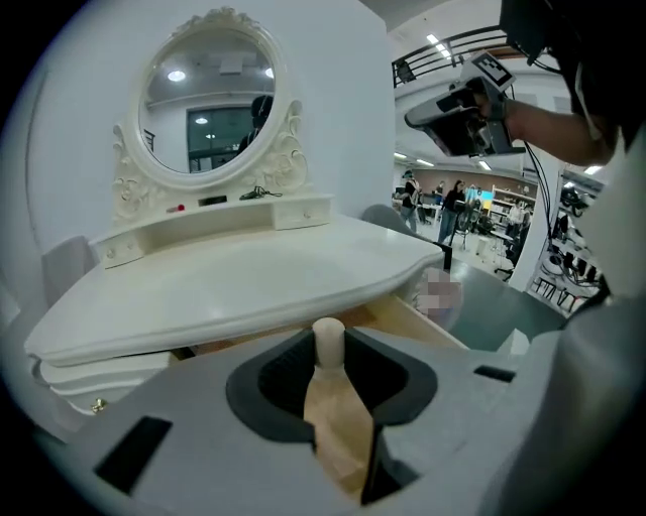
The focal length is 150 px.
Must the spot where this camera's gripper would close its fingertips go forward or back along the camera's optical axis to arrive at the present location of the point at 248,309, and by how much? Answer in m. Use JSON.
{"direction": "forward", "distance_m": 0.035}

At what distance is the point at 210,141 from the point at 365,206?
2.195 ft

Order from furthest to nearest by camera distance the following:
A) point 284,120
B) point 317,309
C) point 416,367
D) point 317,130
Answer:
point 317,130 → point 284,120 → point 317,309 → point 416,367

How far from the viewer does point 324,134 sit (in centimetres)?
48.5

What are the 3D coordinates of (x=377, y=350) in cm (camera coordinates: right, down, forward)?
(2.8, 5.2, 7.3)

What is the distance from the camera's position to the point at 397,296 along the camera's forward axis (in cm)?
25.4

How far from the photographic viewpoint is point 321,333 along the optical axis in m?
0.102

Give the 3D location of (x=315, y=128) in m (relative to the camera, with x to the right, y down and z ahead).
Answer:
(-0.036, -0.467, 0.462)

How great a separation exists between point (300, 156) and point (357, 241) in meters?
0.356

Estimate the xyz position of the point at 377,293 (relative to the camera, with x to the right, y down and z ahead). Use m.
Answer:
(0.067, 0.049, 0.187)

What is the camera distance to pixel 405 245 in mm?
310

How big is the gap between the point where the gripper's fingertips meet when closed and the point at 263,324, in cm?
7.9

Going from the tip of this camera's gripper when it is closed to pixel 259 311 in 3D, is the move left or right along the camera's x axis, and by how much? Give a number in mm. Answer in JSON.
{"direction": "left", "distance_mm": 75}

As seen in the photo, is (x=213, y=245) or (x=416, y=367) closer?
(x=416, y=367)

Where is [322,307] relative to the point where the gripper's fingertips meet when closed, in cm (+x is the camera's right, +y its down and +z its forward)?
(-1.1, 0.4, 5.2)

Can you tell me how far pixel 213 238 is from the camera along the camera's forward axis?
0.368 m

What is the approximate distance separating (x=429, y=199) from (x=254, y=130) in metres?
6.229

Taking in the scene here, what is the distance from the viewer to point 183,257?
259mm

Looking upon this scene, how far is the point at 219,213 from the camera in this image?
331 millimetres

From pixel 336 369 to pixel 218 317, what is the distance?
12.4 centimetres

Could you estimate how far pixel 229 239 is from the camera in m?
0.356

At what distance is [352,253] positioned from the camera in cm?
27.3

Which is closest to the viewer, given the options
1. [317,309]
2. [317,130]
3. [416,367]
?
[416,367]

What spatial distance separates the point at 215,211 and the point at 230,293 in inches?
10.33

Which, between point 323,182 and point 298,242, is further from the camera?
point 323,182

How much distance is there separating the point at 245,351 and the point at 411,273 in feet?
0.788
